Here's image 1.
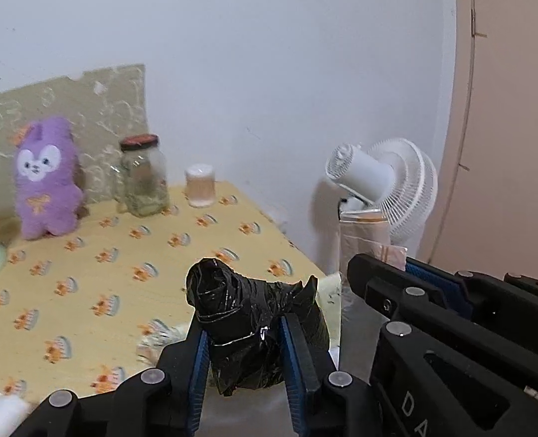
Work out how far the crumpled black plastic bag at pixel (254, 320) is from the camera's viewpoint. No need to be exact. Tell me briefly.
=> Looks like 108 millimetres.
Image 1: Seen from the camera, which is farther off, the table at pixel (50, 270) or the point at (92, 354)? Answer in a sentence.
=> The table at pixel (50, 270) sits farther back.
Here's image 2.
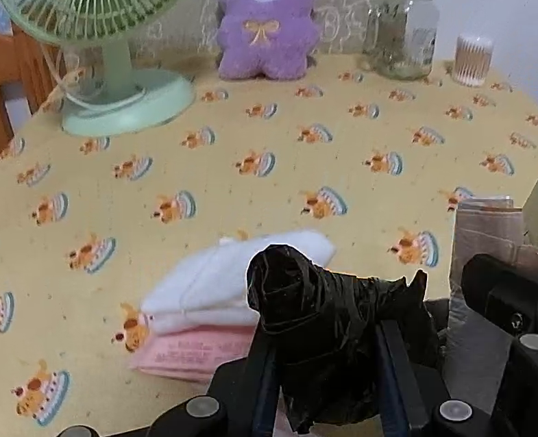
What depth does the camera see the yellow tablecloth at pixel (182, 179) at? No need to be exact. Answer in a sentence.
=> Its depth is about 367 millimetres.
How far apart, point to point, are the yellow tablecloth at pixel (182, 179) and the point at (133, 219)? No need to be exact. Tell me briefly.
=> About 62 millimetres.
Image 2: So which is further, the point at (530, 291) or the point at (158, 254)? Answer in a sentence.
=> The more distant is the point at (158, 254).
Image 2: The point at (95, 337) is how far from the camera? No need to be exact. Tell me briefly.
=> About 237 millimetres.
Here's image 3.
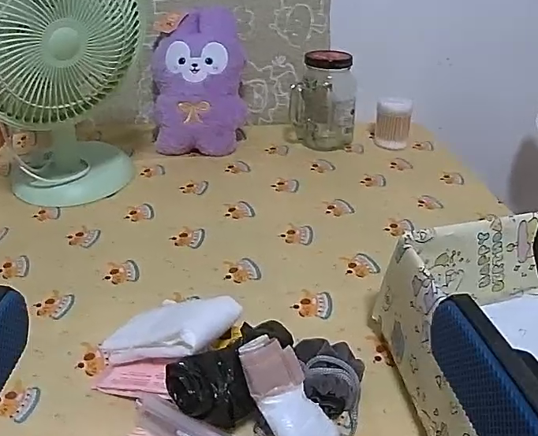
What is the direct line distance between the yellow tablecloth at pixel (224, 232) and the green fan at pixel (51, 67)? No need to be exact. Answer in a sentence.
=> My estimate is 257 millimetres.
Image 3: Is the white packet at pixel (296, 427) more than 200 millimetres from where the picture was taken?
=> Yes
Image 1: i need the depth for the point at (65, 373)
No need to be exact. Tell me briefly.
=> Estimated at 235 millimetres.
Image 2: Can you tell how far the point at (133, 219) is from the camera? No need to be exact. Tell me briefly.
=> 326 millimetres or so.
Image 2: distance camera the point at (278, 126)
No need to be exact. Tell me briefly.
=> Maybe 438 millimetres.
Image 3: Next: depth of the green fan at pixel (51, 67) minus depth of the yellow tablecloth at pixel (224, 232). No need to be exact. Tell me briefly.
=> Close to -90 millimetres.
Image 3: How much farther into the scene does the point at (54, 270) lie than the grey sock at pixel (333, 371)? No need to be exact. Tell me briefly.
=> 141 millimetres behind.
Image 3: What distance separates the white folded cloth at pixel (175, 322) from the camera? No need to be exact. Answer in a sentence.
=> The white folded cloth at pixel (175, 322) sits about 325 millimetres away.
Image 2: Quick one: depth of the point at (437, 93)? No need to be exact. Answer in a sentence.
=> The depth is 512 millimetres.
